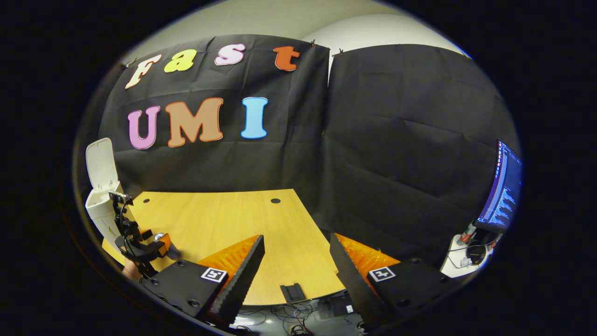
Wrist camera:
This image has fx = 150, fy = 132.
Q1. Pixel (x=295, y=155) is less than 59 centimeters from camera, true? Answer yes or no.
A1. No

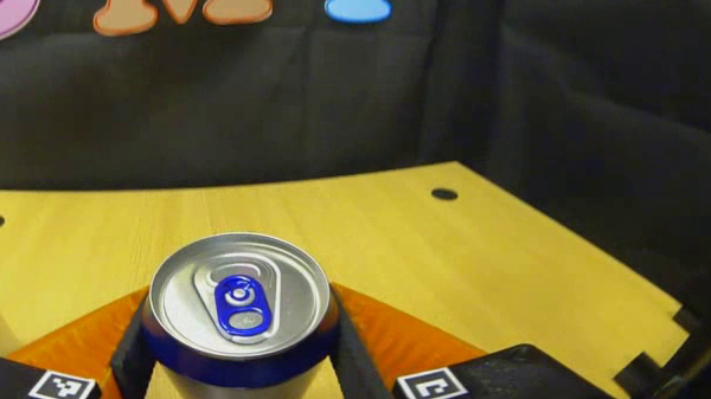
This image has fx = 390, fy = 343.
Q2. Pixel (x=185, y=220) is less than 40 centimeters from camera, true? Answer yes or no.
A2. No

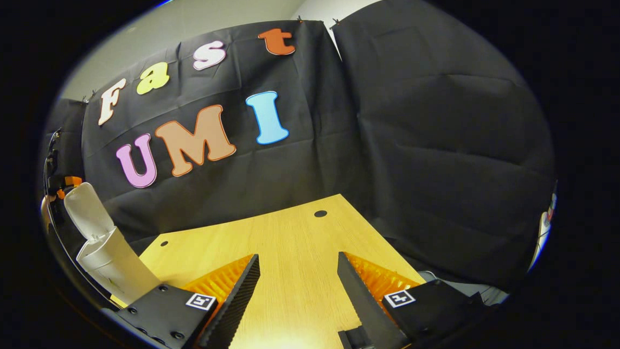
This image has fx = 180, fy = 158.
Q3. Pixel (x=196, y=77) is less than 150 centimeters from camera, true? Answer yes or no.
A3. Yes

